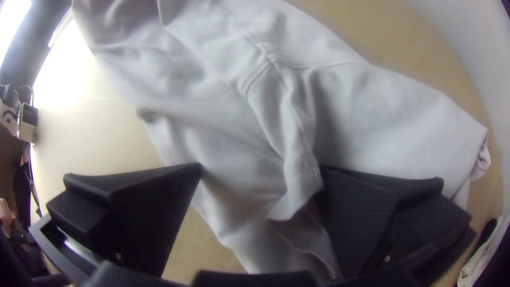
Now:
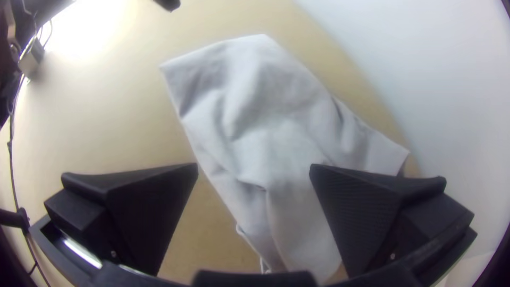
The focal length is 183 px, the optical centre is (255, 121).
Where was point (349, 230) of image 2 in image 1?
on the gripper
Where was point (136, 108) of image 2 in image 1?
[103, 143]
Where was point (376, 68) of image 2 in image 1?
out of view
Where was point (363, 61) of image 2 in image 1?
out of view
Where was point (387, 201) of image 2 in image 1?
on the gripper
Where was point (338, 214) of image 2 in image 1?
on the gripper
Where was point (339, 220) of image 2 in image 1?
on the gripper
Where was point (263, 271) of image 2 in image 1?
out of view
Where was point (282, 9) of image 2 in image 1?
out of view
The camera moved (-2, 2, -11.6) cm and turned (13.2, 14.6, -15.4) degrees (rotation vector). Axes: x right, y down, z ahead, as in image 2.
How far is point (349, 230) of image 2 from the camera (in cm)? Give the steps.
In image 1: it moves with the camera, so can't triangulate
Depth by eye ~ 6.0 cm
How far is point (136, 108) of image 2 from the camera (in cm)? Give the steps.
In image 1: (103, 143)
Lens distortion: too large to triangulate
Depth by eye ~ 20.0 cm
